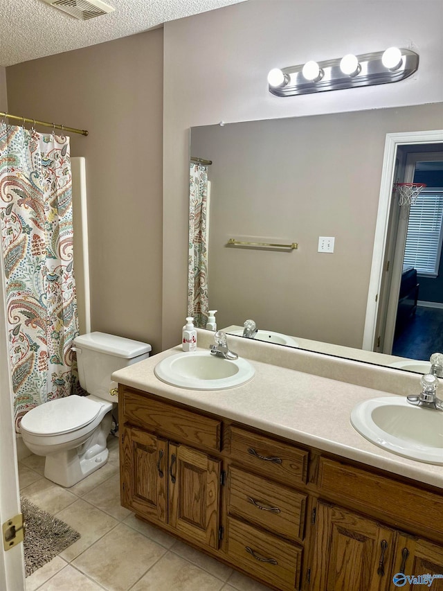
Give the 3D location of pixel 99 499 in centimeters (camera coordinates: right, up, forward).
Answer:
(-66, -110, 220)

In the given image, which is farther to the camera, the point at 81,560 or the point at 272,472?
the point at 81,560

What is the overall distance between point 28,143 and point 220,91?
119cm

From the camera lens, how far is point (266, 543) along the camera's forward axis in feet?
5.01

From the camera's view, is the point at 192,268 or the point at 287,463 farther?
the point at 192,268

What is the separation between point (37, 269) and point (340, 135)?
1.89m

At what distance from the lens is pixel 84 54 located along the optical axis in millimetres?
2520

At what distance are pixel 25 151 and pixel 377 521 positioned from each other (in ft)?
8.17

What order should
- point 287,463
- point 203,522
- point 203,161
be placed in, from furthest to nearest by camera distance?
point 203,161 > point 203,522 > point 287,463

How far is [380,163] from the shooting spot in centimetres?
164

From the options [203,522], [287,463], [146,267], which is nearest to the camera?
[287,463]

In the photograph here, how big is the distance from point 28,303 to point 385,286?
202 centimetres

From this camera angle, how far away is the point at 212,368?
2000 mm

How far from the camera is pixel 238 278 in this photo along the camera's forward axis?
207 cm

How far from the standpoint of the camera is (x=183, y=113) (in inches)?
83.0

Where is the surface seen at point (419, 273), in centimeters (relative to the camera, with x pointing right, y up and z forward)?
(80, 9, 164)

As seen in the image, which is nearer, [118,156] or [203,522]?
[203,522]

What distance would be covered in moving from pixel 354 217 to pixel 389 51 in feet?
2.01

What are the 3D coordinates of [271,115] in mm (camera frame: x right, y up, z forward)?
(229, 823, 1857)

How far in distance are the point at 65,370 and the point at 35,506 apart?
0.85 metres

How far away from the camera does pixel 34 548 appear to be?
1.85 metres

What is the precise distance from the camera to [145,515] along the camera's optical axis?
1.89 m

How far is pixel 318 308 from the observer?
1.86 metres
